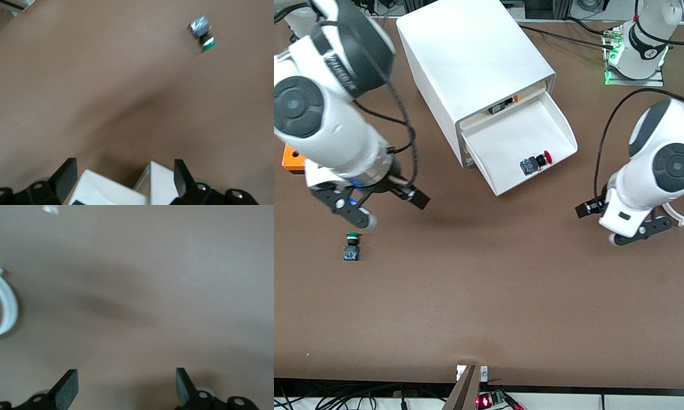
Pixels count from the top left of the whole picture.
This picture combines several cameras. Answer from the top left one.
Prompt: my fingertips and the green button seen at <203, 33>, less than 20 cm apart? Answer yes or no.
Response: no

